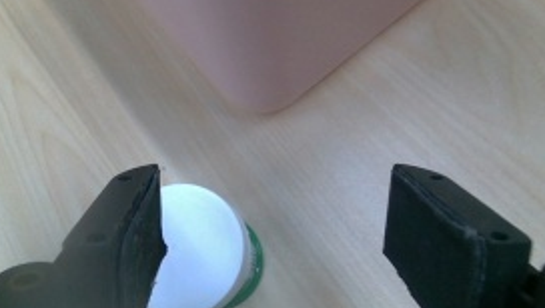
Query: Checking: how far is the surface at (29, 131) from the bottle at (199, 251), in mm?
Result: Taking depth into account, the surface at (29, 131) and the bottle at (199, 251) are 135 mm apart.
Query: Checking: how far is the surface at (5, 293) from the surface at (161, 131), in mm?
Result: Taking depth into account, the surface at (5, 293) and the surface at (161, 131) are 144 mm apart.
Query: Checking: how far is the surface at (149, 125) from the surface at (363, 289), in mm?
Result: Taking depth into account, the surface at (149, 125) and the surface at (363, 289) are 119 mm apart.
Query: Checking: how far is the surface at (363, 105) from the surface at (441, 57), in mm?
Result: Taking depth into account, the surface at (363, 105) and the surface at (441, 57) are 40 mm apart.
